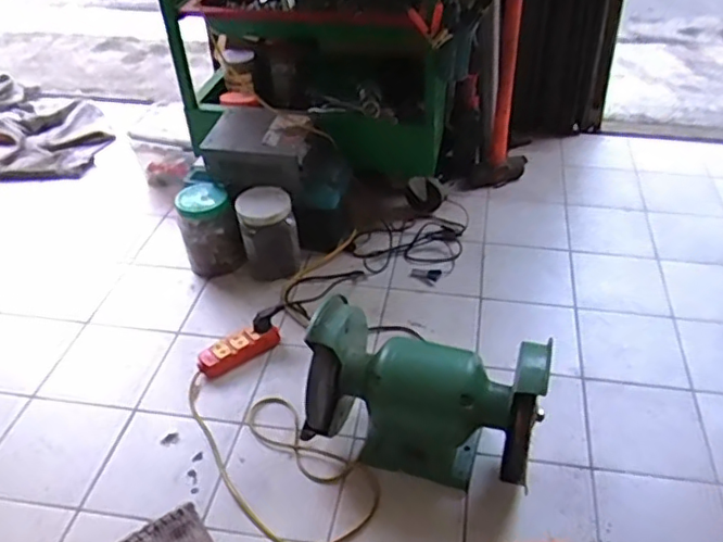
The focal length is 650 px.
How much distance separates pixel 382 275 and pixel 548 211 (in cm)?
50.1

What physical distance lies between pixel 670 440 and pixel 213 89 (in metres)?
1.278

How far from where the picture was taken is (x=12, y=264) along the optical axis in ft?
5.181

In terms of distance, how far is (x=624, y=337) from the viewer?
1.273 metres

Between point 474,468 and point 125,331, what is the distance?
74.8 centimetres

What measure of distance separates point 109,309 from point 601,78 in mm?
1490

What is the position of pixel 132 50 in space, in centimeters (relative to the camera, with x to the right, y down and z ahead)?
(-85.2, -82.3, 248.9)

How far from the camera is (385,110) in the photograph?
142.1cm

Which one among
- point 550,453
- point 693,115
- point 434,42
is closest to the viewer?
point 550,453

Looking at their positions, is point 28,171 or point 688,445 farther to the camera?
point 28,171

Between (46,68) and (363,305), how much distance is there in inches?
69.89

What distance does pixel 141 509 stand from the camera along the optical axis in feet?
3.310

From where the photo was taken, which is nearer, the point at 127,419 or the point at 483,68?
the point at 127,419

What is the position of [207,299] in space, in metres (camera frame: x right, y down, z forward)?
(-0.325, 0.061, 1.385)

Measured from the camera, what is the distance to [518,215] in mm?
1606

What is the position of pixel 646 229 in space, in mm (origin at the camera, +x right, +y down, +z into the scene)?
(701, -101, 1565)

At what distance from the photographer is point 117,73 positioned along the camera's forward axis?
2373mm

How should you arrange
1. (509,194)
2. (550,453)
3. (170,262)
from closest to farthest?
(550,453) → (170,262) → (509,194)

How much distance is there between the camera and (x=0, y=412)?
116.5cm

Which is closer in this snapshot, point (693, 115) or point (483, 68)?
point (483, 68)

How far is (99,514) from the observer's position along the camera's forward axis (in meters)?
1.005

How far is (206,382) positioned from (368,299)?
376 millimetres

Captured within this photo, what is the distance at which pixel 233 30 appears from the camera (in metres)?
1.693
